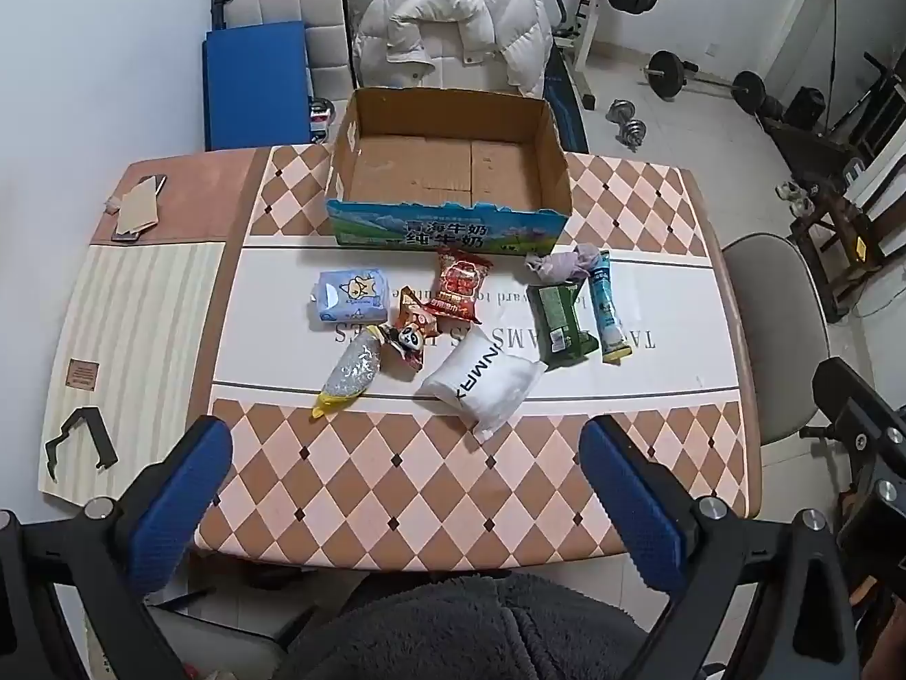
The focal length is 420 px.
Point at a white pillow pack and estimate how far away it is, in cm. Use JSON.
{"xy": [483, 380], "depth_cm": 47.9}
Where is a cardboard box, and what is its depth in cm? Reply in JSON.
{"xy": [430, 167], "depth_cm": 68.6}
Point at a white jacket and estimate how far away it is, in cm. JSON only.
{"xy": [407, 42], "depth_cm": 101.9}
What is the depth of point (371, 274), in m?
0.575
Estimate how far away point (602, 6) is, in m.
1.736
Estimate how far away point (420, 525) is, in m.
0.452
